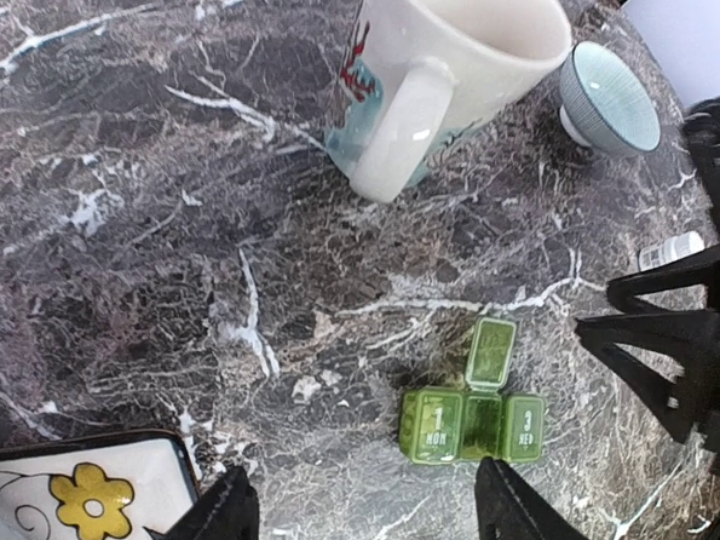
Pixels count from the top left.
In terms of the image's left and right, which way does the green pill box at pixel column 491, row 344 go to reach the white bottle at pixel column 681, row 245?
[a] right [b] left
[a]
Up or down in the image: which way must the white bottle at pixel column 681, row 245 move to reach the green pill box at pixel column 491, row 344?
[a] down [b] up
[a]
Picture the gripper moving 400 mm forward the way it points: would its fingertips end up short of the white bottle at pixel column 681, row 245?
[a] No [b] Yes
[a]
